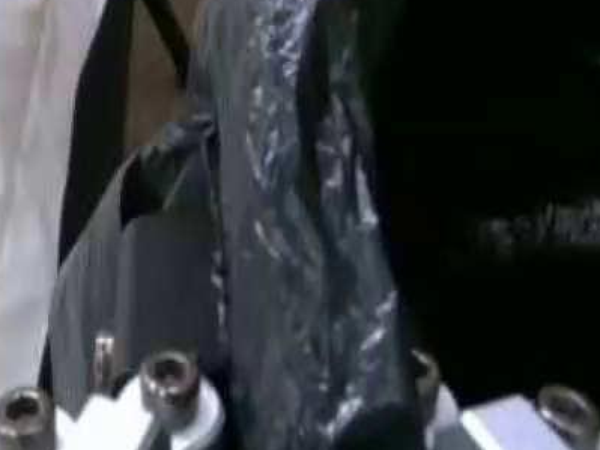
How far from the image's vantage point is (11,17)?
0.340 m

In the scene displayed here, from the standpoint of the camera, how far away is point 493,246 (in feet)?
0.701

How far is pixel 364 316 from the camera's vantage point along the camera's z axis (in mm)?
96

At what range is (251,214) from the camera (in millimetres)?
103

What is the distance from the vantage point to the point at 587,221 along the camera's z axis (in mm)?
214

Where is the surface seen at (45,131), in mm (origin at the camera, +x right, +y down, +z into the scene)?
(-134, -37, 371)

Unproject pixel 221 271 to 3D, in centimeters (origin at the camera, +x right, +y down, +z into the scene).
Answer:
(-1.2, 0.5, 11.3)

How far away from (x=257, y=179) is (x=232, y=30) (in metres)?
0.028

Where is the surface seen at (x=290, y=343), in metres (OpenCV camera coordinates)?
(-0.002, 0.011, 0.095)

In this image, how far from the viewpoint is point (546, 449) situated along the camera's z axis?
3.47 inches

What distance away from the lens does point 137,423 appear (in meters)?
0.087

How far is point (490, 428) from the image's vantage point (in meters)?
0.091

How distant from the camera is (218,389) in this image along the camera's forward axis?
0.104 metres
